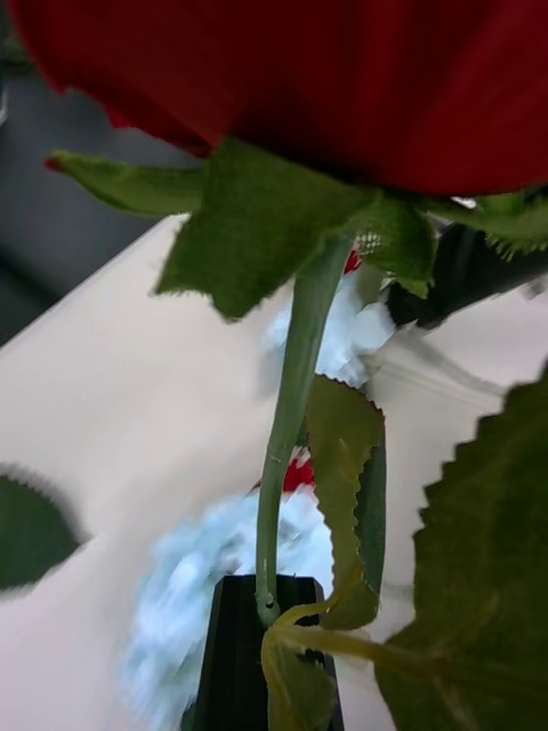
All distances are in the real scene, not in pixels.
Straight-line distance, point (x=529, y=339) to point (x=31, y=501): 24 inches.
Point (x=42, y=411) has a depth from the camera of 15 inches.
Checking point (x=102, y=362) against point (x=529, y=339), the one with less depth is point (x=102, y=362).
The depth of point (x=31, y=501) is 14 inches.
The scene depth at point (x=95, y=706) is 11 inches.
From the viewpoint of this photo, point (x=147, y=580) is 13 inches away.
As far as I can tell, point (x=361, y=712) is 13 inches from the camera.
